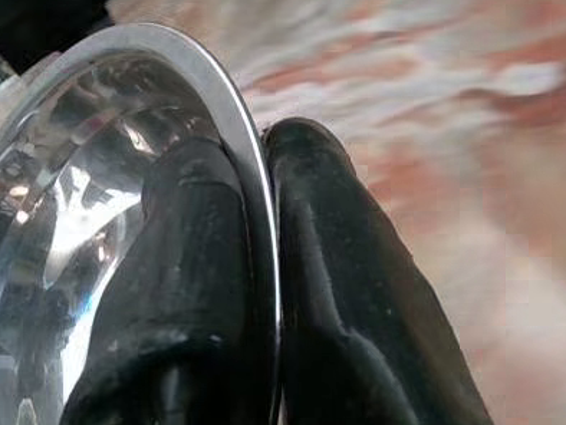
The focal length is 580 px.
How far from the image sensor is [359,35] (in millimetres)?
363

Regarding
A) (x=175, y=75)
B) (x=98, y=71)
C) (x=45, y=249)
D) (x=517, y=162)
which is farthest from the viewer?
(x=517, y=162)

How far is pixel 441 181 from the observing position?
0.768 feet

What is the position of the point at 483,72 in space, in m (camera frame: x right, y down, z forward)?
(0.090, -0.064, 0.272)

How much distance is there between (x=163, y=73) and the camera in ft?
0.388

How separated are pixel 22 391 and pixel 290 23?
33.6cm

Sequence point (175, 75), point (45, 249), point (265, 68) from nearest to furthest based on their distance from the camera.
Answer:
point (175, 75) → point (45, 249) → point (265, 68)

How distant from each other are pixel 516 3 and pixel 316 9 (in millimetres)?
163

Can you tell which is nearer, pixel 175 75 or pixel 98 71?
pixel 175 75

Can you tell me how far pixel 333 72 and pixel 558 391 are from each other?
229 mm

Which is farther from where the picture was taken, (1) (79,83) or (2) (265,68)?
(2) (265,68)

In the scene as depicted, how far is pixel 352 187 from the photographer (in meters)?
0.074

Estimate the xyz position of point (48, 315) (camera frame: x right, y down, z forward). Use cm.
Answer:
(-7.4, 3.2, 17.6)

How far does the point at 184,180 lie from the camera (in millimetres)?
75

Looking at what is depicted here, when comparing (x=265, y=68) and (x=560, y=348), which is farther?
(x=265, y=68)

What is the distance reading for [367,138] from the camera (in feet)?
0.913

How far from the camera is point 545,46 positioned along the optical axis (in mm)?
265

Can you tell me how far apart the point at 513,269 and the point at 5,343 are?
0.531 feet

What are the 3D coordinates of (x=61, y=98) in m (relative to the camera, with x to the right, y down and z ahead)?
(-0.059, -0.031, 0.150)

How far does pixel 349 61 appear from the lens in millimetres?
344

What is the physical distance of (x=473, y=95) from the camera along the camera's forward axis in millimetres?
263

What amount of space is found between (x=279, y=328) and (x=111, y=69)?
90 millimetres

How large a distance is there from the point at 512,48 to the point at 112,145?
0.652 ft
